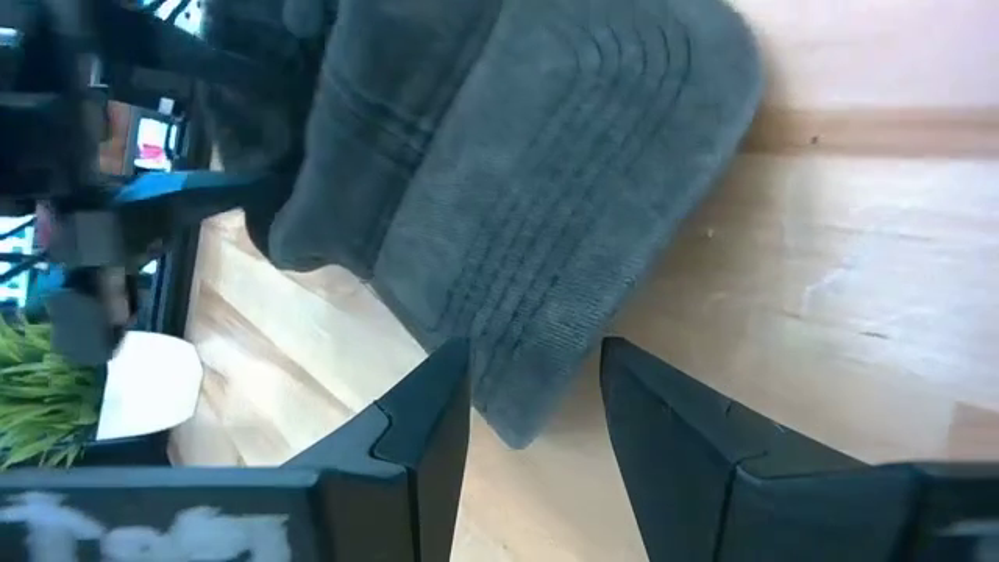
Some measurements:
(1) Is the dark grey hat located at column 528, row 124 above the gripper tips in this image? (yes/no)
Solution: Yes.
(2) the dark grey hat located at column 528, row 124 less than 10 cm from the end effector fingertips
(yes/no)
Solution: Yes.
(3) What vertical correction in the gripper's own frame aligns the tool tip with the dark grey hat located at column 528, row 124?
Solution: Up by 4.8 cm.
